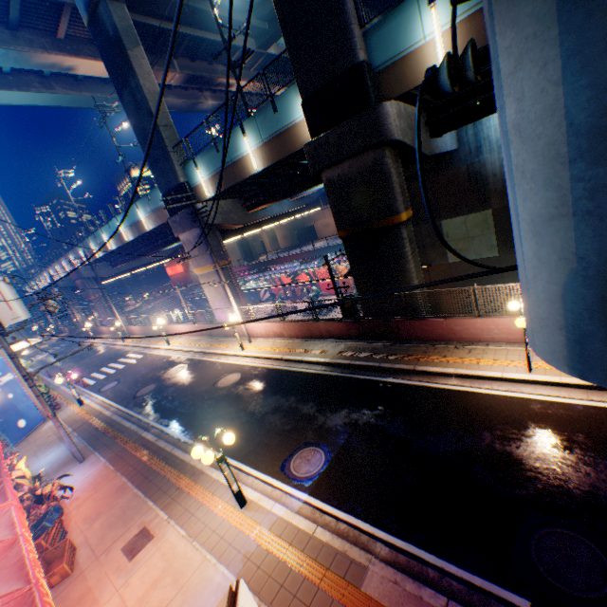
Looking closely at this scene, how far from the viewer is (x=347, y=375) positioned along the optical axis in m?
12.5

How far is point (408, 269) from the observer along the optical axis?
1354 centimetres

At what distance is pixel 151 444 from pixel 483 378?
12434mm

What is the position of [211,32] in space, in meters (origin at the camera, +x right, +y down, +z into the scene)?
(-8.33, -24.38, 27.33)

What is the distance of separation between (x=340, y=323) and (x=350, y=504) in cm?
863

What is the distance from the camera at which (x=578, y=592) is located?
15.4ft

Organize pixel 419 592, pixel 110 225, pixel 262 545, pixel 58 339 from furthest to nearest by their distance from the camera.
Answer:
pixel 58 339 → pixel 110 225 → pixel 262 545 → pixel 419 592

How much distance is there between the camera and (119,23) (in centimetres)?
1822

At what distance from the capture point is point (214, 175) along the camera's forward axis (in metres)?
19.2

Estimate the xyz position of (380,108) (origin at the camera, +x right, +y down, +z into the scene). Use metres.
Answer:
(2.90, -7.32, 11.40)

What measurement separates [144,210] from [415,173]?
21.9 m

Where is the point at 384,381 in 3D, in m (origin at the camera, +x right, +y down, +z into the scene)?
(3.02, 2.91, 11.30)

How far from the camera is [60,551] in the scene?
27.1ft

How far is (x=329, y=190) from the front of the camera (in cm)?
1407

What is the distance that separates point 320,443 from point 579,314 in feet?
31.0

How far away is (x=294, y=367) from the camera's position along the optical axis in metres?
14.7

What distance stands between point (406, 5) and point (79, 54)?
88.7ft

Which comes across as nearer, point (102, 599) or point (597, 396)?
point (102, 599)

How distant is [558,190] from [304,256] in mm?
44469

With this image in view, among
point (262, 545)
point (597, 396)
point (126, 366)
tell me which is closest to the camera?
point (262, 545)

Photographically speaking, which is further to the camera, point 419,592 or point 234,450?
point 234,450

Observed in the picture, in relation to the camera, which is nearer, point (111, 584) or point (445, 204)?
point (111, 584)

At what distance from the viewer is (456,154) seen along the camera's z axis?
18.6 meters
